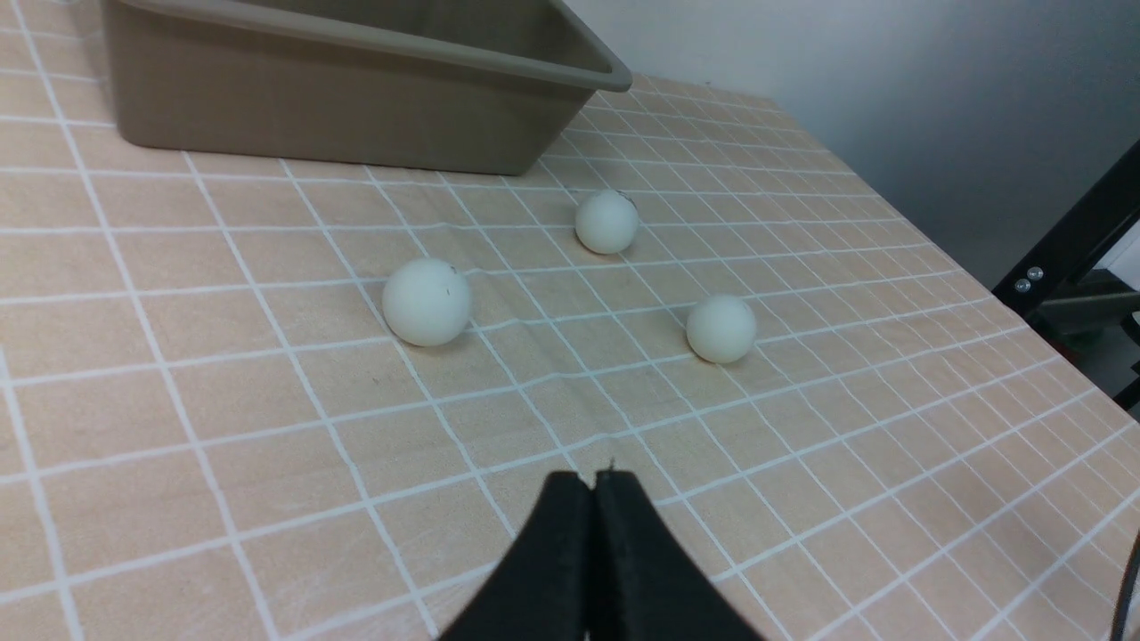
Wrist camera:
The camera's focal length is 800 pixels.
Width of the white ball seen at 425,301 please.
about 3.8 centimeters

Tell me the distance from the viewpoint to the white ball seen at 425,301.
about 33.8 centimeters

